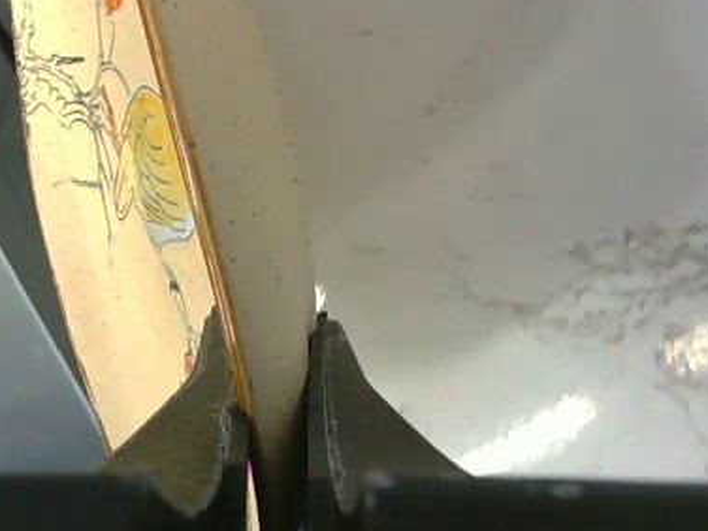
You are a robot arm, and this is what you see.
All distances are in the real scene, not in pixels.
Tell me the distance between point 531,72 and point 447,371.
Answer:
8.7 cm
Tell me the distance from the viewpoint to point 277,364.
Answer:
11.0 cm
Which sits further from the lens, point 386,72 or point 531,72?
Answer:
point 386,72
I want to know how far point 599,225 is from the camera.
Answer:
16.4 cm
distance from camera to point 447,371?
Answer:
20.9 cm
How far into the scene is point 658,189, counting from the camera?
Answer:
15.2 cm
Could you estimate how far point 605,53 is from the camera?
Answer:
15.0 cm
